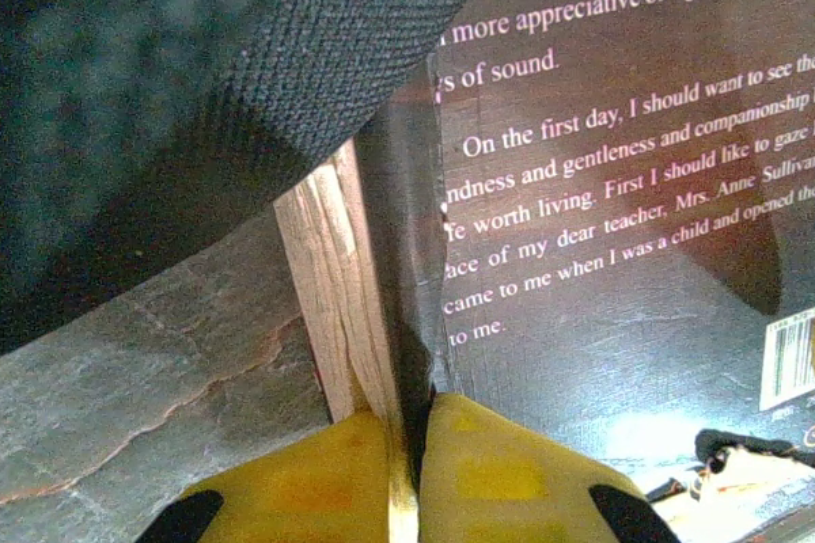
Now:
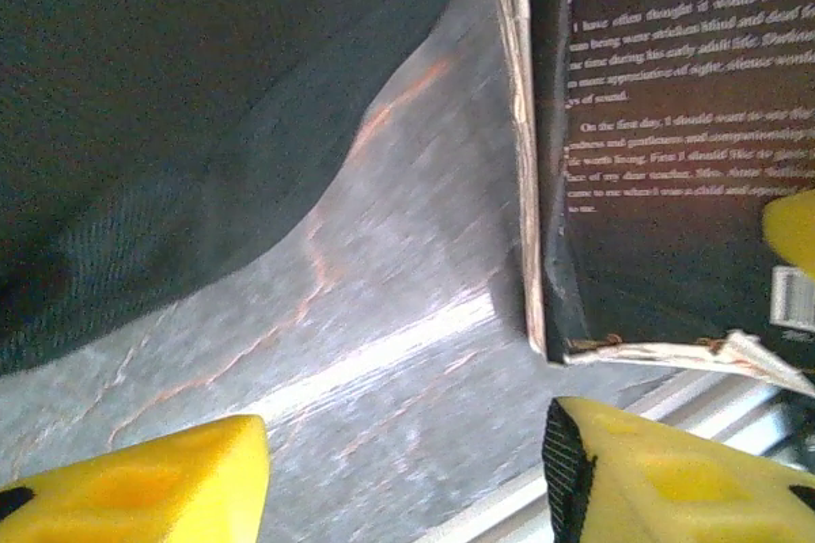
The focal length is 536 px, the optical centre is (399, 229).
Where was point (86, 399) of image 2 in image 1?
out of view
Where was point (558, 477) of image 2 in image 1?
on the gripper
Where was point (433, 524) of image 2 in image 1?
out of view
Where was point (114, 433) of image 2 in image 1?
out of view
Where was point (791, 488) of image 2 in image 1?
on the gripper
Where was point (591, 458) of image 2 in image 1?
on the gripper
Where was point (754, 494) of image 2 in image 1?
on the gripper
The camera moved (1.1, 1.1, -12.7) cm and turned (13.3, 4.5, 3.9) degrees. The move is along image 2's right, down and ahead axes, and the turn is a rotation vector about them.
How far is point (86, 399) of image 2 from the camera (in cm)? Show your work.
In image 1: out of view, so can't triangulate
Depth ≈ 18.7 cm
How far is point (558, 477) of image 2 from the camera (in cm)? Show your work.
In image 1: it moves with the camera, so can't triangulate
Depth ≈ 8.7 cm
